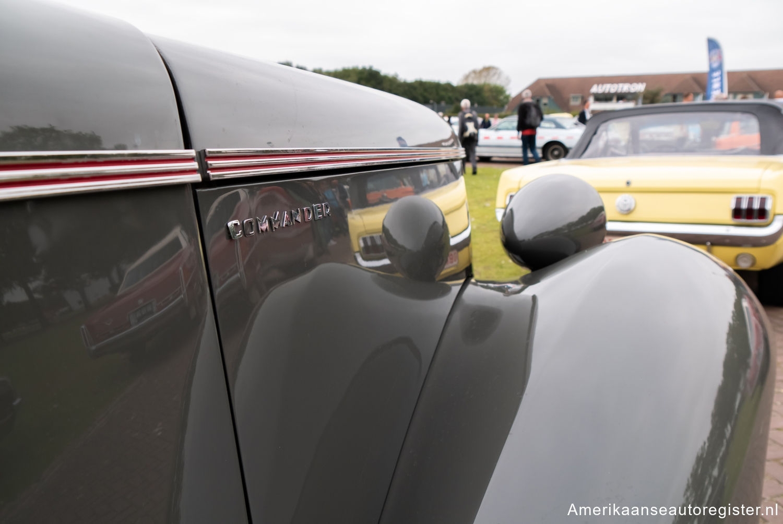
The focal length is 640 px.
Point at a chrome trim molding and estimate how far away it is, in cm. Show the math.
Position in the image: (316, 159)
Edge pixels: (206, 164), (464, 152)
Apparent size = sqrt((464 - 206)^2 + (164 - 152)^2) = 258 px
Actual size ≈ 36.6 cm
Depth = focal length * actual size / apparent size = 640 * 36.6 / 258 = 90.8 cm
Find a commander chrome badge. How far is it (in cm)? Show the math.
Position in the image: (277, 220)
Edge pixels: (228, 231), (330, 208)
Apparent size = sqrt((330 - 228)^2 + (231 - 208)^2) = 105 px
Actual size ≈ 14.2 cm
Depth = focal length * actual size / apparent size = 640 * 14.2 / 105 = 86.6 cm
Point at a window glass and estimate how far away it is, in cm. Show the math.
Position in the image: (677, 134)
Edge pixels: (591, 139), (757, 131)
Apparent size = sqrt((757 - 591)^2 + (139 - 131)^2) = 166 px
Actual size ≈ 87.4 cm
Depth = focal length * actual size / apparent size = 640 * 87.4 / 166 = 337.0 cm
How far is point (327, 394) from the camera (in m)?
0.939
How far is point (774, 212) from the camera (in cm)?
239.0
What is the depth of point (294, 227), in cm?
91.0
